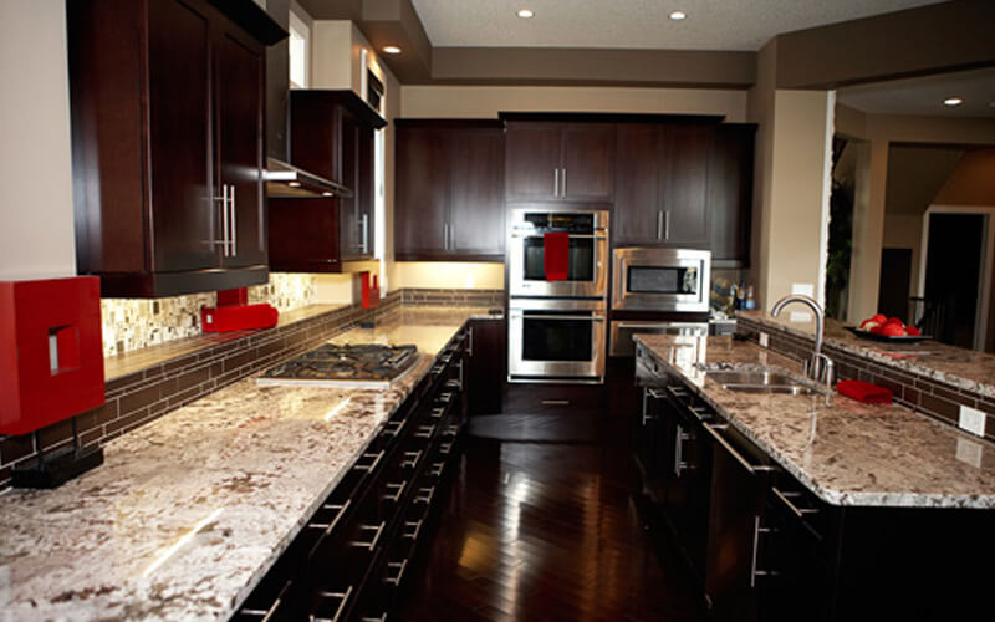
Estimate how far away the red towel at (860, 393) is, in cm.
227.5
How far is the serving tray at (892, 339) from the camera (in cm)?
264.2
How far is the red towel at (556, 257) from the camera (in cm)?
497.3
